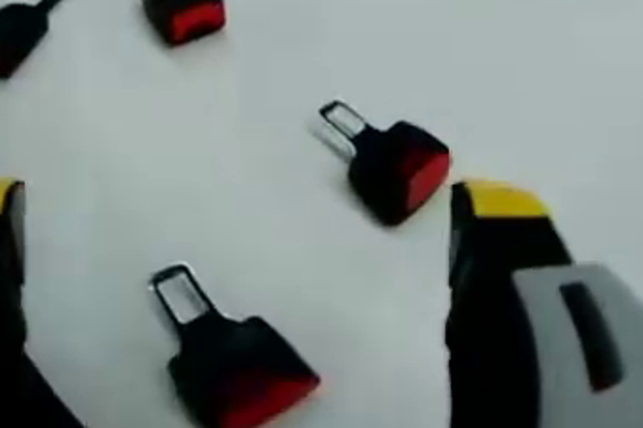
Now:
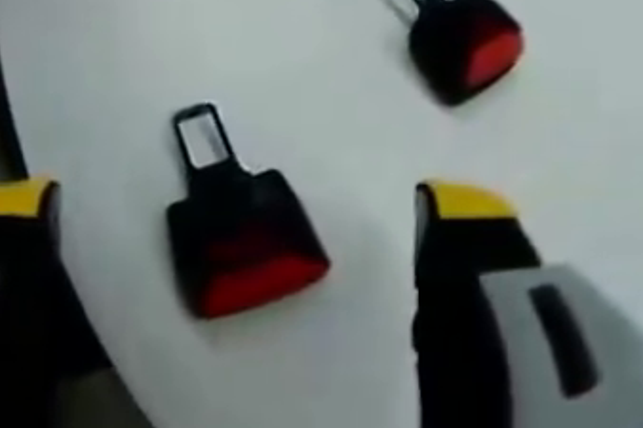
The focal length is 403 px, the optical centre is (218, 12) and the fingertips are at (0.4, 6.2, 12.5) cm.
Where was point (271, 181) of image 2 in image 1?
[255, 325]
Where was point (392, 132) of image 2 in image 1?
[345, 259]
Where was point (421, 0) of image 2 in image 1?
[355, 137]
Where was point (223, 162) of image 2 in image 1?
[205, 314]
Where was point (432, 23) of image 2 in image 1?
[369, 157]
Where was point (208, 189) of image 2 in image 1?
[197, 338]
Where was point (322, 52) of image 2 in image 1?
[270, 197]
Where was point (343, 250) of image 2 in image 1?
[327, 366]
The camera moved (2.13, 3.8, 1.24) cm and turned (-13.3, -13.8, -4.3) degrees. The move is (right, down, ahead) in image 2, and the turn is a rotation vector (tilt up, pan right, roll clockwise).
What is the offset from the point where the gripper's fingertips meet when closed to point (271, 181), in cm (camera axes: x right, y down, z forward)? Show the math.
Same point in image 1: (255, 325)
Lens distortion: noticeable, but triangulation still works here
With the camera's turn undone = (255, 325) rotated by (13.3, 13.8, 4.3) degrees = (326, 210)
Shift in x = 326 − 271 = 55 px
Pixels from centre = 326 − 218 = 108 px
Depth = (focal length × move right − pixels from centre × move ahead) ÷ shift = (403 × 2.13 − 108 × 1.24) ÷ 55 = (858.39 − 133.92) ÷ 55 = 724.47 ÷ 55 = 13.2 cm
Right of the camera ≈ 1.8 cm
Down from the camera ≈ 5.9 cm
Offset = (right, down, depth) − fingertips = (1.8, 5.9, 13.2) − (0.4, 6.2, 12.5) = (1.4, -0.3, 0.7) cm
Between the fingers? maybe
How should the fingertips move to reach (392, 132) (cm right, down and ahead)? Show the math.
Same point in image 1: (345, 259)
Lens distortion: too large to triangulate
Depth ≈ 16.7 cm
Right of the camera ≈ 8.0 cm
Down from the camera ≈ 5.5 cm
Offset = (right, down, depth) − fingertips = (8.0, 5.5, 16.7) − (0.4, 6.2, 12.5) = (7.6, -0.7, 4.2) cm
Between the fingers? no
